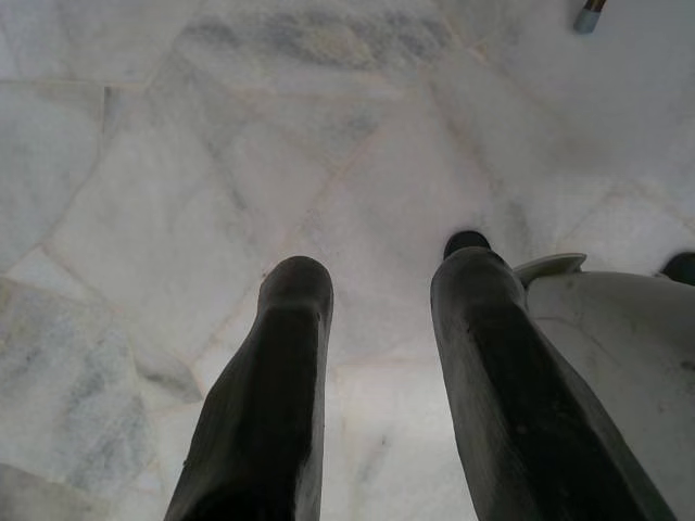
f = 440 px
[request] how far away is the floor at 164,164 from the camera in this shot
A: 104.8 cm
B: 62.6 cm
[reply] B
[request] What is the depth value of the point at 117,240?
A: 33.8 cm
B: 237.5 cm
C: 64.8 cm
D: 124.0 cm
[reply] C
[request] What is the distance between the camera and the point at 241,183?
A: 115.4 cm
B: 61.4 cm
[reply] B
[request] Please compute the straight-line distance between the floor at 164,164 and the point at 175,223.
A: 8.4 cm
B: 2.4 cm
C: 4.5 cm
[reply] A
